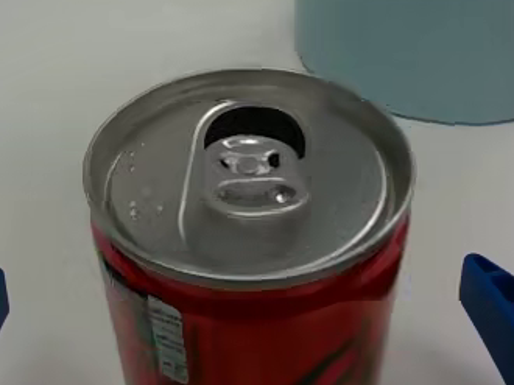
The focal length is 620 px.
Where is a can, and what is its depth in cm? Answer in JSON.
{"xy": [253, 335], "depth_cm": 8.5}
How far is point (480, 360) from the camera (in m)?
0.178
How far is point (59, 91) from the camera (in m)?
0.307
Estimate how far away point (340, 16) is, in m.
0.276
